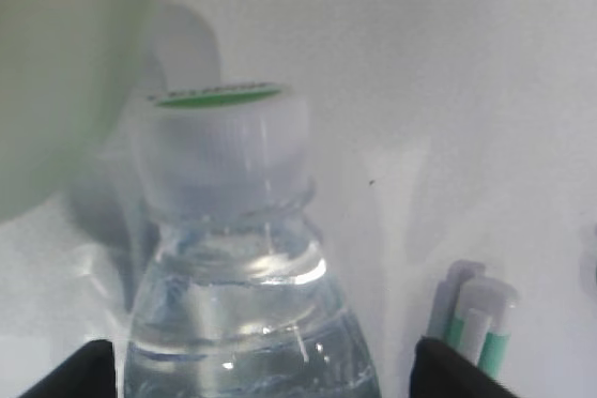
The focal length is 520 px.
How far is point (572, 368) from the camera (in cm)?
17.6
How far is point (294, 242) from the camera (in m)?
0.134
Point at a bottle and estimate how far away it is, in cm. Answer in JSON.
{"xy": [248, 286], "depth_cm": 12.5}
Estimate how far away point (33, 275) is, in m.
0.130
